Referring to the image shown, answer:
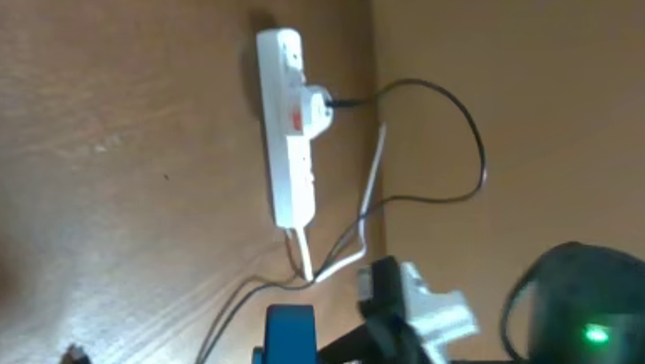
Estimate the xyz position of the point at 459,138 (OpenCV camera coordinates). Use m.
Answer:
(0.220, -0.069, 0.901)

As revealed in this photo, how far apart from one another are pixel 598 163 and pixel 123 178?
2.314 feet

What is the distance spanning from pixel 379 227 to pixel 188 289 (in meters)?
0.555

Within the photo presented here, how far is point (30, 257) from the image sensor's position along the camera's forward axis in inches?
11.91

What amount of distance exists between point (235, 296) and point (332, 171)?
28.1 centimetres

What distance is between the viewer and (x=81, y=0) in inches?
13.37

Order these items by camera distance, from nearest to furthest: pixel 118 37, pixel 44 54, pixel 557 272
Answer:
pixel 557 272
pixel 44 54
pixel 118 37

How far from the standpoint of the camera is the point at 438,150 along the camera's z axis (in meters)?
0.921

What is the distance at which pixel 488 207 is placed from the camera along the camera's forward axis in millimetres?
908

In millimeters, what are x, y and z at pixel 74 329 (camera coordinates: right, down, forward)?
(-158, 94, 331)

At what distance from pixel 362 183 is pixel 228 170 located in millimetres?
395

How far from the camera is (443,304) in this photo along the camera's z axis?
281 mm

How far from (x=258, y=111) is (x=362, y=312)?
316 millimetres

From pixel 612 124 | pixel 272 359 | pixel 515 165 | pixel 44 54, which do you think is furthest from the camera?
pixel 515 165

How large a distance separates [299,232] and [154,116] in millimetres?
258

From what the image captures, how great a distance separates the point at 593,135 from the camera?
817 mm

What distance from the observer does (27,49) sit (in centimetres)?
30.2

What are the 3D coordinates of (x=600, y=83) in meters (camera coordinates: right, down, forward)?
(0.391, -0.138, 0.798)

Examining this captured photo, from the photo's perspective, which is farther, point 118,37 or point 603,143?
point 603,143

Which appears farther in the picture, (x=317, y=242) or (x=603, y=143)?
(x=603, y=143)

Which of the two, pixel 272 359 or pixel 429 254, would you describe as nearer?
pixel 272 359

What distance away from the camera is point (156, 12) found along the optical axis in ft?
1.337

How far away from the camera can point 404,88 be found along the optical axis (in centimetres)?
92.0
